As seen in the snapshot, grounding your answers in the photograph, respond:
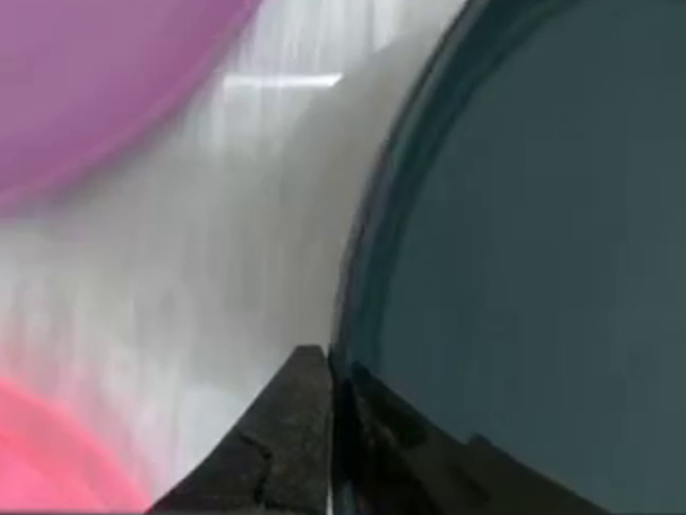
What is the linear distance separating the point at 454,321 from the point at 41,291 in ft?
0.337

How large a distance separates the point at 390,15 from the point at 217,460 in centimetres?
13.7

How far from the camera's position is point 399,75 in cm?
17.8

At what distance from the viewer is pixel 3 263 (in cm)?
16.2

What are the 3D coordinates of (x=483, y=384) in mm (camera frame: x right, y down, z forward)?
(25, 23, 130)

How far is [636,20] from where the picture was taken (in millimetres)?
133

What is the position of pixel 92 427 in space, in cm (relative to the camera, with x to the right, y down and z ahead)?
(-6.5, 4.4, 17.2)

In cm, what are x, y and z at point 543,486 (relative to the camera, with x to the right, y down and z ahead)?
(1.8, 2.1, 6.6)

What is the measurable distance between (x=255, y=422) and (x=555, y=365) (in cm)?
7.8

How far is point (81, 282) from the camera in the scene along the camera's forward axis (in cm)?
16.7

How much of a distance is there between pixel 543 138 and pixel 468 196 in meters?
0.018

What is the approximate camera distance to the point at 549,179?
13.1 cm

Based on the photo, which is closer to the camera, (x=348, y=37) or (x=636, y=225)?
(x=636, y=225)

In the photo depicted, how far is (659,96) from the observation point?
0.455 feet

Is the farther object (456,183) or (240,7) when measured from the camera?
(240,7)

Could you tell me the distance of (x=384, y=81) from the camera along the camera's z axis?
0.583 feet

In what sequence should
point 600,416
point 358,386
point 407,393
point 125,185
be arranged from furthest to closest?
point 125,185
point 600,416
point 407,393
point 358,386

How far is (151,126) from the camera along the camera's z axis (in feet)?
0.540

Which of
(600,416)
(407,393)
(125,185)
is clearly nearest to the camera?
(407,393)

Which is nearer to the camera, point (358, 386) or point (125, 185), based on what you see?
point (358, 386)

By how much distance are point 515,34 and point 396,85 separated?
59 mm

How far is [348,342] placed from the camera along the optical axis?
0.334 ft

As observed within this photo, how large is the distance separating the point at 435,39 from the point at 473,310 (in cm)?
8.3
